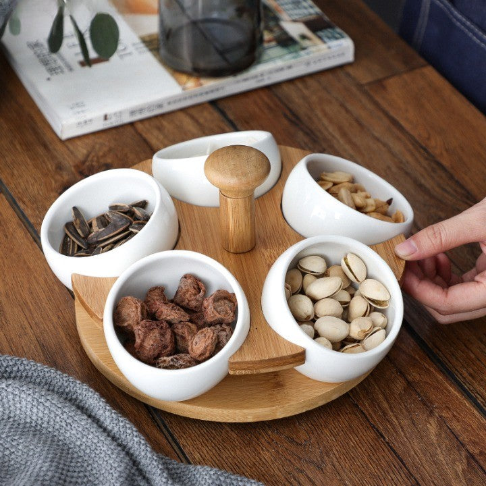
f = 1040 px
Q: Would a ruler show the white ceramic bowl seen at column 169, row 279 as wider than 6 cm? Yes or no?
A: yes
Q: How much distance separates the camera from the bamboo serving tray seen at column 261, row 346 (centimeters)?
A: The camera is 73.8 cm from the bamboo serving tray seen at column 261, row 346.
Q: I'm curious how long the bowl of sunflower seeds seen at column 108, row 224 is. [centimeters]
A: I'd put the bowl of sunflower seeds seen at column 108, row 224 at 10.6 cm.
Q: Before I do anything, I need to know how wide the bamboo serving tray seen at column 261, row 346 is. [centimeters]
A: Best guess: 22.9 cm.
Q: Not the length, the width: how wide is the bowl of pistachios seen at column 334, row 305 (centimeters)?
A: 10.7 cm or so.
Q: dist the white ceramic bowl seen at column 169, row 279 to the bowl of pistachios seen at column 334, row 305 (centimeters)?
A: 12.6 cm
